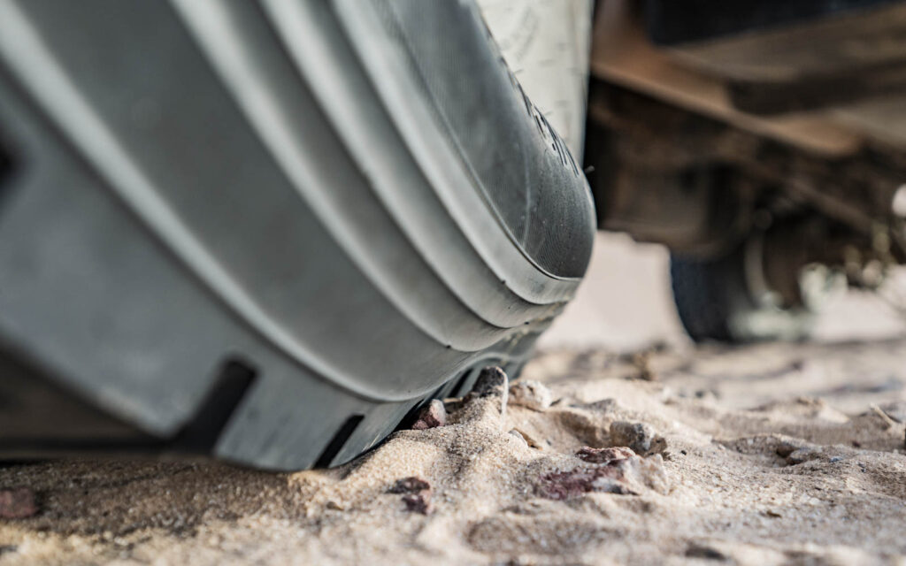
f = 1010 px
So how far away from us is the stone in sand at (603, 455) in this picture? 377 mm.
